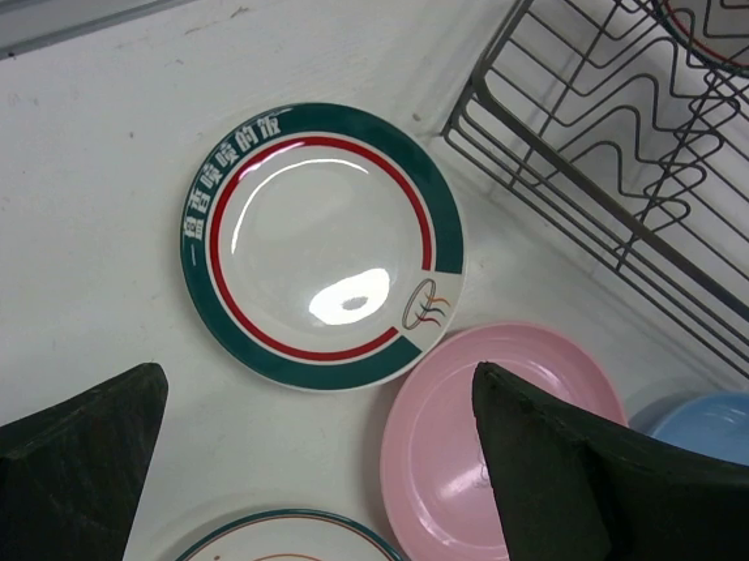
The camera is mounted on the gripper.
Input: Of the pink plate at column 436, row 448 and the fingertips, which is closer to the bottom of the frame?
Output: The pink plate at column 436, row 448 is closer to the bottom edge than the fingertips.
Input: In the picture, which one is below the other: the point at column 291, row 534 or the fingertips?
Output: The point at column 291, row 534 appears below the fingertips in the picture.
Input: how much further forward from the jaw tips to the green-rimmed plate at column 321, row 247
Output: Ignoring sideways offset, the green-rimmed plate at column 321, row 247 is ahead of the fingertips along the gripper's axis by 185 millimeters.
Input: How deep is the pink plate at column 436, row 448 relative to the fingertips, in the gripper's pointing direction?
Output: In the gripper's forward direction, the gap from the tips to the pink plate at column 436, row 448 measures 79 millimeters.
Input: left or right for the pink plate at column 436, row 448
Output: The pink plate at column 436, row 448 is positioned to the gripper's right.
